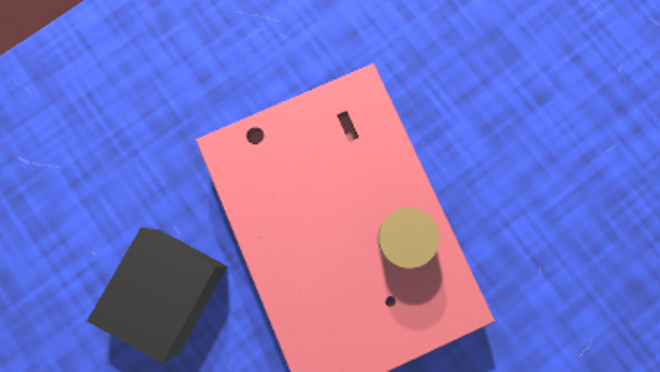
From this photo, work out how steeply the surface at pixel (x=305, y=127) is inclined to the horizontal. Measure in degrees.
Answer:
0 degrees
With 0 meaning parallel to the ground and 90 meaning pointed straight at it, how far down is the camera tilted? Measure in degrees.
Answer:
82 degrees
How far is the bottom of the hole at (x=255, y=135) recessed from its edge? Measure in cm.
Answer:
0.9 cm
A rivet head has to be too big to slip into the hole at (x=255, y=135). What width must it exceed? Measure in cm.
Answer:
0.8 cm
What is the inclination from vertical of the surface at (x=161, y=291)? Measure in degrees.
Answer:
90 degrees
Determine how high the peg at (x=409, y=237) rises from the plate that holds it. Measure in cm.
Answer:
1.8 cm
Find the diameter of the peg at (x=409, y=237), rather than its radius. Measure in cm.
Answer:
2.6 cm
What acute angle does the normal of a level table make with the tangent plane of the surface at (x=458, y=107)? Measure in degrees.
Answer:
90 degrees
